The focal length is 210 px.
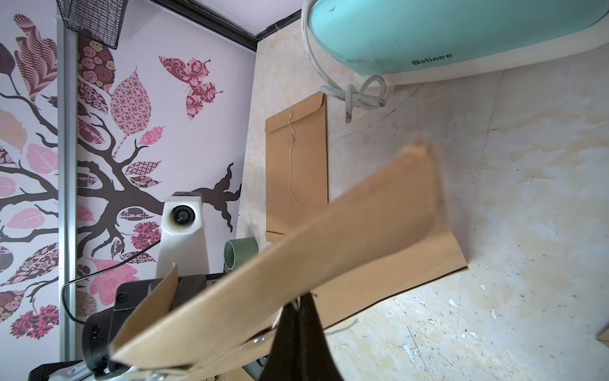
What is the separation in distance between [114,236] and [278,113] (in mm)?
581

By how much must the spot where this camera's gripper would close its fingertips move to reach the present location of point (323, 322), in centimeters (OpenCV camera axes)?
(1.9, 4.8, 6.7)

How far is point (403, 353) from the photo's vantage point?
0.329m

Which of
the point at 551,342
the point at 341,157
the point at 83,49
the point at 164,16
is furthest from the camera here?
the point at 164,16

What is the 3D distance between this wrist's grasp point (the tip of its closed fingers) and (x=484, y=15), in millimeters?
264

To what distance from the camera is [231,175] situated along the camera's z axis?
0.814 meters

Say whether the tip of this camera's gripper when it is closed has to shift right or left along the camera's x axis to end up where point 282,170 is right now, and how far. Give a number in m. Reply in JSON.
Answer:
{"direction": "left", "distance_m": 0.042}

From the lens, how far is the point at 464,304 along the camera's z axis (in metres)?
0.276

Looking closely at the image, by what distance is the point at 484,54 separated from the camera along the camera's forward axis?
23.6 cm

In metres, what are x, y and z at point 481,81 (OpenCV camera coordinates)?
(0.236, -0.121, 0.273)

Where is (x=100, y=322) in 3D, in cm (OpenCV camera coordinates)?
(-21.2, 14.0, 22.9)

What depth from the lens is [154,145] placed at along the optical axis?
64.4 cm

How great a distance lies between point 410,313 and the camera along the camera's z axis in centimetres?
32.3

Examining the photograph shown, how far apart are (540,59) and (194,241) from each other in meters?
0.396

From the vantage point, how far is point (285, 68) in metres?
0.596

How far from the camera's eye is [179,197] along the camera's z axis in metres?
0.202

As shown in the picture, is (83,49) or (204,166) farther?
(204,166)

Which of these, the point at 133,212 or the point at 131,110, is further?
the point at 133,212

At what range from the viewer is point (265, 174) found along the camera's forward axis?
25.38 inches

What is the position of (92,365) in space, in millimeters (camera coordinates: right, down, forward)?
(-200, 166, 208)

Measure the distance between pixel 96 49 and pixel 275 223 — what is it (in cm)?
61.0

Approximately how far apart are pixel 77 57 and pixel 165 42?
0.681 feet

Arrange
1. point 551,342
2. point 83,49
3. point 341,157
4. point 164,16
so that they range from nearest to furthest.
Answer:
point 551,342 → point 341,157 → point 83,49 → point 164,16

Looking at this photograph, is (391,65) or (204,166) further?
(204,166)

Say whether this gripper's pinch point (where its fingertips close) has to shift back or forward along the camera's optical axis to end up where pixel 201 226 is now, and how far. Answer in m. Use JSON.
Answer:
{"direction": "forward", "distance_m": 0.114}

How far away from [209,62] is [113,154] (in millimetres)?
384

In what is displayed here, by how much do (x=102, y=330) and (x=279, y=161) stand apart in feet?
1.465
